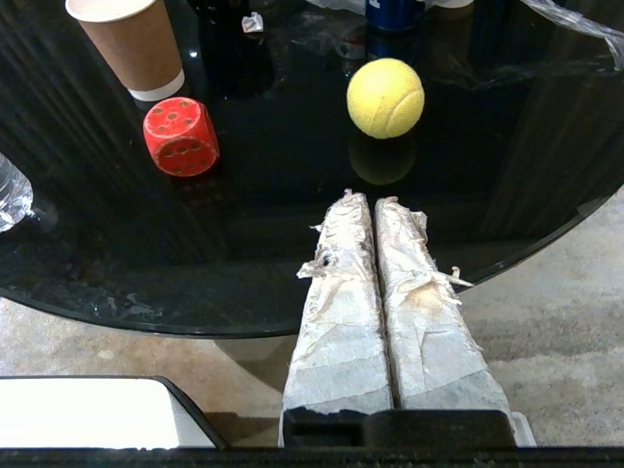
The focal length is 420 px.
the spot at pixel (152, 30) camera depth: 375mm
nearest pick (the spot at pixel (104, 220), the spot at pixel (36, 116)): The spot at pixel (104, 220)
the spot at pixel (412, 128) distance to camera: 382mm
